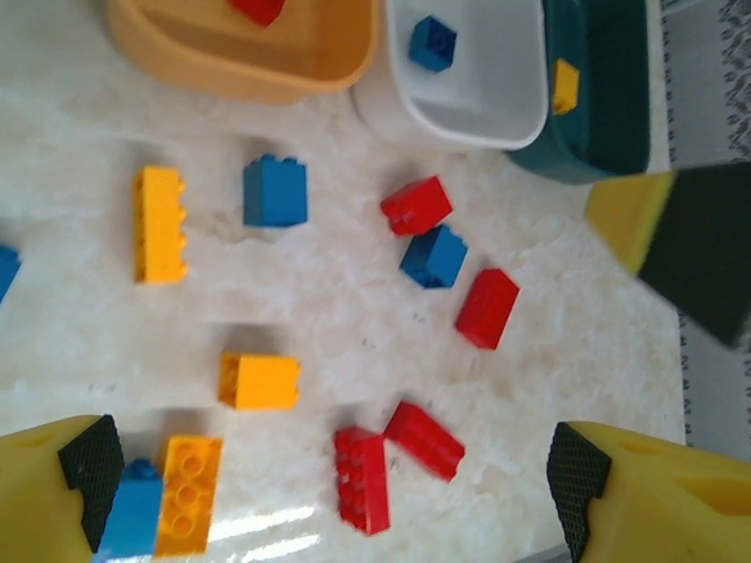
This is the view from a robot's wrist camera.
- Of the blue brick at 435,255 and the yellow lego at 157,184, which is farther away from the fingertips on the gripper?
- the blue brick
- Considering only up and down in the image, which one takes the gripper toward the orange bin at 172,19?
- up
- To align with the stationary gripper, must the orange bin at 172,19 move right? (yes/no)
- yes
